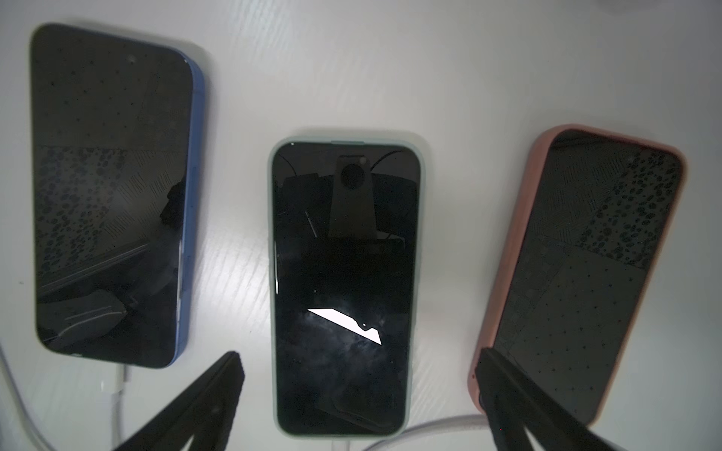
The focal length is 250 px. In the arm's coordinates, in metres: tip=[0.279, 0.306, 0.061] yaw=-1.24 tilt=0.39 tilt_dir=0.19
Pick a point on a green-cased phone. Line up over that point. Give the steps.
Green-cased phone: pixel (344, 288)
Where the gripper would land: (355, 319)
Error right in the image: about -0.006 m
Error up in the image: about 0.015 m
Image right, in the arm's axes = (cos(yaw), sin(yaw)) = (cos(-1.24), sin(-1.24)) = (0.325, -0.946)
Image up, in the arm's axes = (-sin(yaw), cos(yaw)) = (0.946, 0.325)
Move = error right * image right + error up * image up = -0.006 * (0.325, -0.946) + 0.015 * (0.946, 0.325) = (0.012, 0.011) m
New position = tip + move = (0.279, 0.306) + (0.012, 0.011) = (0.291, 0.317) m
Distance to move = sqrt(0.012^2 + 0.011^2) = 0.016 m
Lined up already (within 0.02 m)? 0.016 < 0.02, so yes
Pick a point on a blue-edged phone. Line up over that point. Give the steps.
Blue-edged phone: pixel (109, 195)
Where the gripper would land: (355, 319)
Error right in the image: about -0.117 m
Error up in the image: about 0.058 m
Image right, in the arm's axes = (cos(yaw), sin(yaw)) = (cos(-1.24), sin(-1.24)) = (0.325, -0.946)
Image up, in the arm's axes = (-sin(yaw), cos(yaw)) = (0.946, 0.325)
Move = error right * image right + error up * image up = -0.117 * (0.325, -0.946) + 0.058 * (0.946, 0.325) = (0.017, 0.130) m
New position = tip + move = (0.279, 0.306) + (0.017, 0.130) = (0.296, 0.436) m
Distance to move = sqrt(0.017^2 + 0.130^2) = 0.131 m
Lined up already (within 0.02 m)? 0.131 >= 0.02, so no
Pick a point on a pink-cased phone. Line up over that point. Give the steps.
Pink-cased phone: pixel (586, 273)
Where the gripper would land: (355, 319)
Error right in the image: about 0.120 m
Error up in the image: about 0.022 m
Image right, in the arm's axes = (cos(yaw), sin(yaw)) = (cos(-1.24), sin(-1.24)) = (0.325, -0.946)
Image up, in the arm's axes = (-sin(yaw), cos(yaw)) = (0.946, 0.325)
Move = error right * image right + error up * image up = 0.120 * (0.325, -0.946) + 0.022 * (0.946, 0.325) = (0.060, -0.106) m
New position = tip + move = (0.279, 0.306) + (0.060, -0.106) = (0.339, 0.200) m
Distance to move = sqrt(0.060^2 + (-0.106)^2) = 0.122 m
Lined up already (within 0.02 m)? 0.122 >= 0.02, so no
